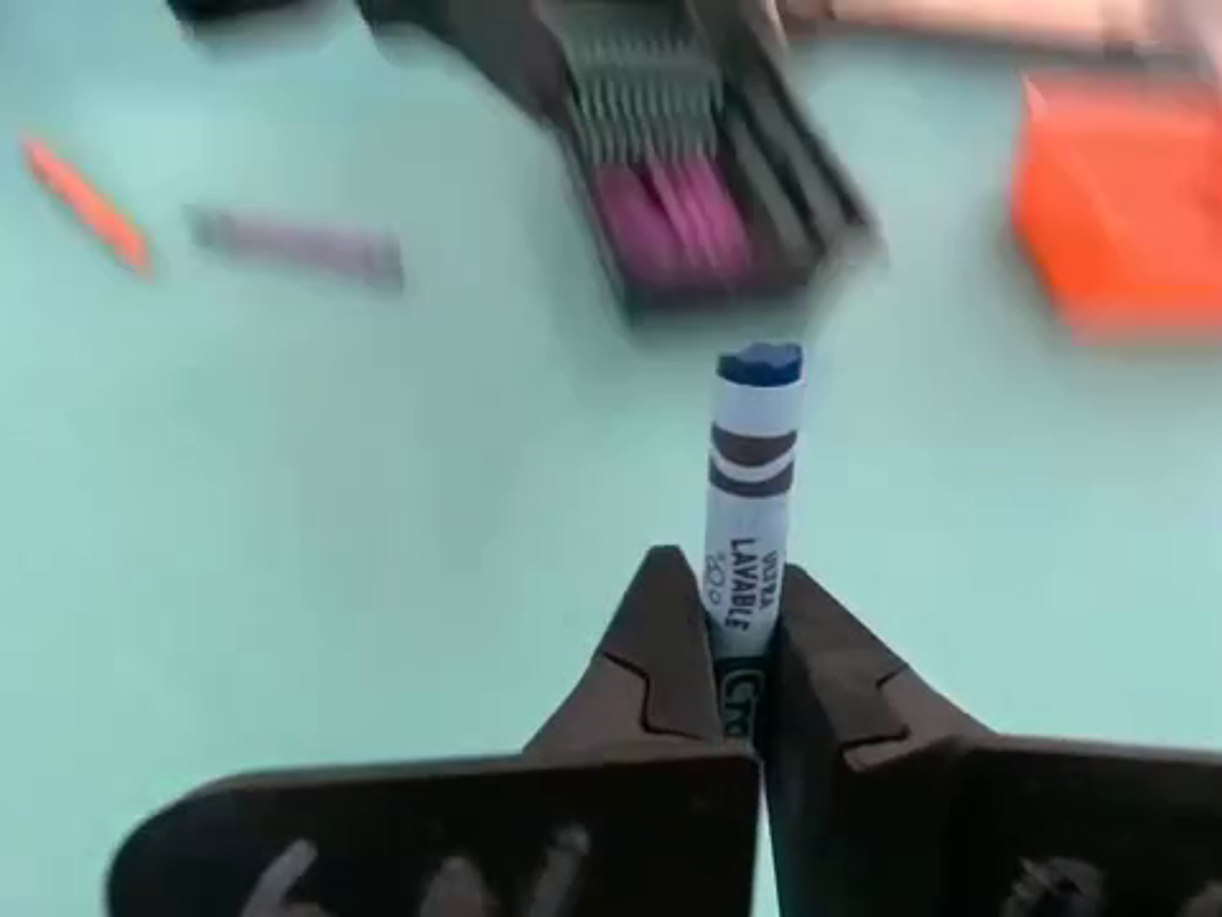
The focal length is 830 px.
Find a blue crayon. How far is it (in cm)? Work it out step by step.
Position in the image: (749, 497)
Edge pixels: (729, 724), (763, 346)
Apparent size = √((763 - 729)² + (724 - 346)²) = 380 px
True size ≈ 3.9 cm
Depth = focal length × true size / apparent size = 830 × 3.9 / 380 = 8.5 cm
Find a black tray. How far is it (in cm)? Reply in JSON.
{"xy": [683, 159], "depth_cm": 41.6}
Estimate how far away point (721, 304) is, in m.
0.342
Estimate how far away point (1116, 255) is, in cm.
35.3
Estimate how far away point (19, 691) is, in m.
0.230
